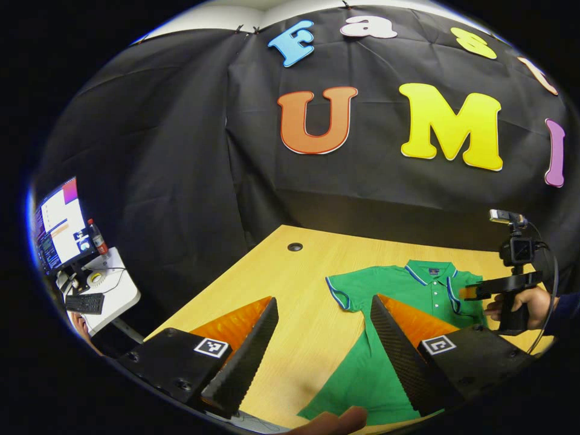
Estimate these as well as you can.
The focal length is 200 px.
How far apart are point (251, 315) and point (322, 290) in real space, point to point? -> 366 mm
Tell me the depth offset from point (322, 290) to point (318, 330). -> -113 mm
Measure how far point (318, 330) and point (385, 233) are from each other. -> 448 mm
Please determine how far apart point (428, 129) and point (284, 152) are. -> 523 mm
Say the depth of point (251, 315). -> 115 mm
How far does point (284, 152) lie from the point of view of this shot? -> 711 mm
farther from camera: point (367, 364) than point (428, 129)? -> Nope
